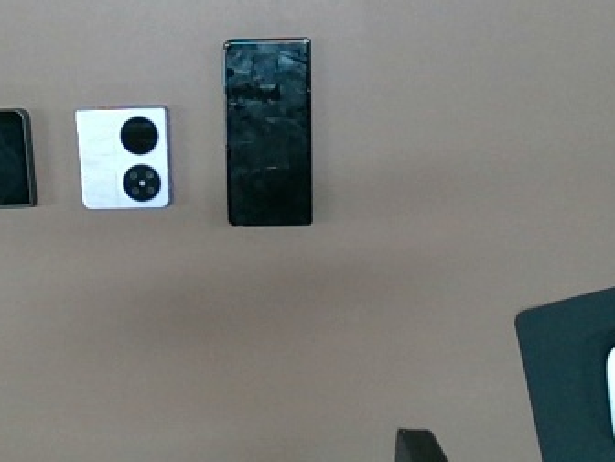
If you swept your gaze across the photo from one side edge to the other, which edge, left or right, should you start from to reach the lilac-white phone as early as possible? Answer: Left
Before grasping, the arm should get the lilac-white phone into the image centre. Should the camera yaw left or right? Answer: Left
